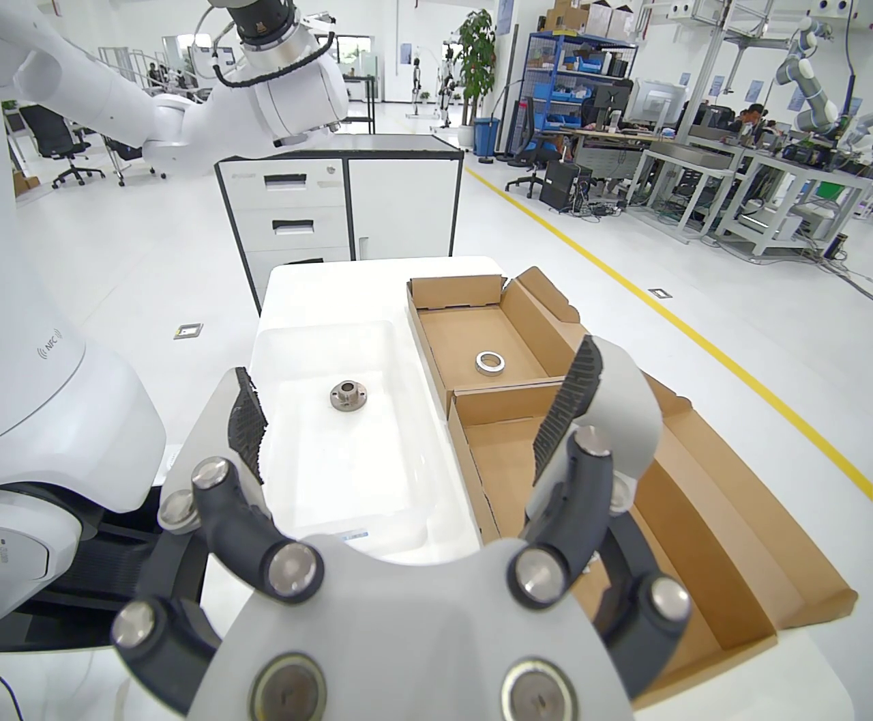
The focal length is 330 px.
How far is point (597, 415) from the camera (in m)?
0.080
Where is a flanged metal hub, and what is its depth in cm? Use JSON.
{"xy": [349, 397], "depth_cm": 48.9}
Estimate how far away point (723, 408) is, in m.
1.446
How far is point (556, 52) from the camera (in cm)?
432.6
